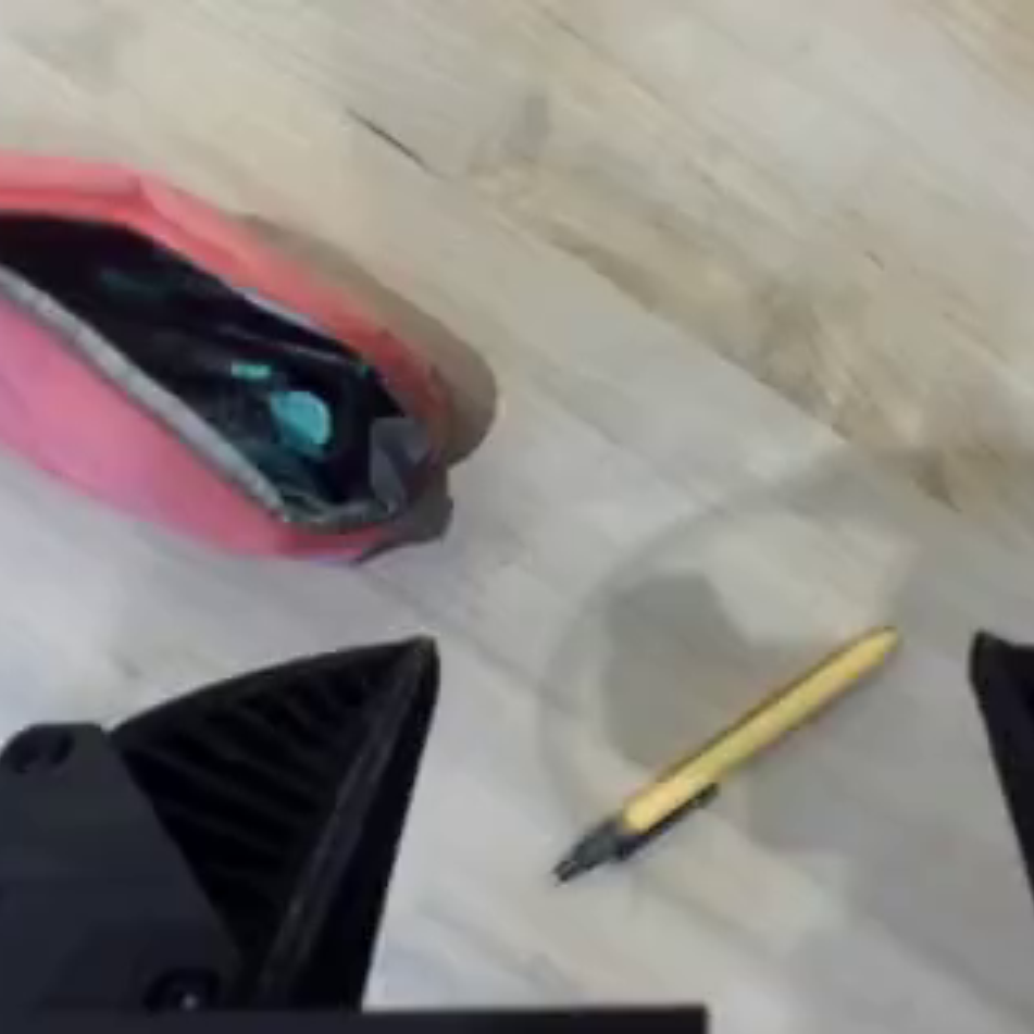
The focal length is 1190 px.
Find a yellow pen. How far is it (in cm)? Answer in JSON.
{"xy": [680, 794], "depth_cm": 42.4}
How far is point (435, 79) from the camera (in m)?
0.415
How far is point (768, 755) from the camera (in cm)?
42.9
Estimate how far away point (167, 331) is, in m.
0.392
